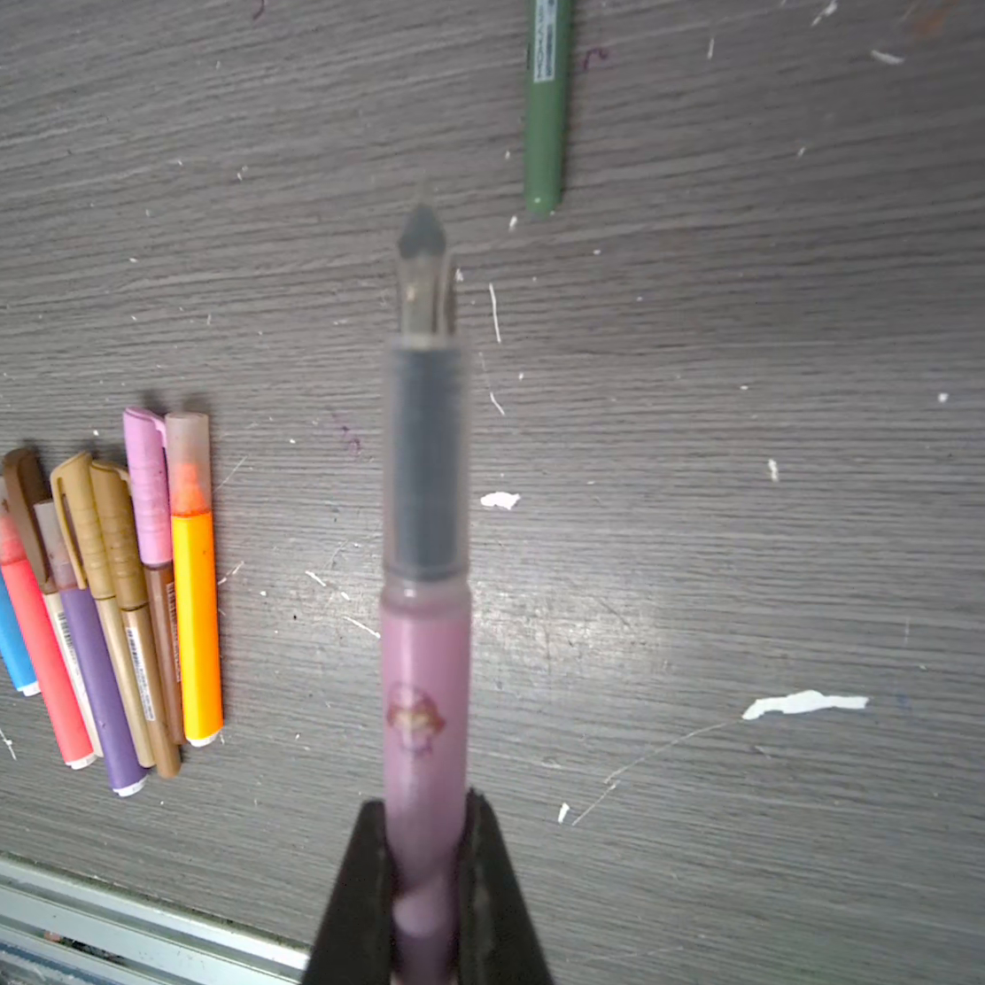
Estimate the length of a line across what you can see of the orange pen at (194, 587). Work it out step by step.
Actual span: about 13.1 cm
Edge pixels: (186, 413), (202, 745)
Apparent span = sqrt((202 - 186)^2 + (745 - 413)^2) = 332 px
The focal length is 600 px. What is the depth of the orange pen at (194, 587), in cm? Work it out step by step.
Depth = focal length * actual span / apparent span = 600 * 13.1 / 332 = 23.7 cm
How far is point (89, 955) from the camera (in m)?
0.339
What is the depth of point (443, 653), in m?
0.073
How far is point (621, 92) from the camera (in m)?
0.161
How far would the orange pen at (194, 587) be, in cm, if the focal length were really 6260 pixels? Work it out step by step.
Depth = focal length * actual span / apparent span = 6260 * 13.1 / 332 = 247.0 cm
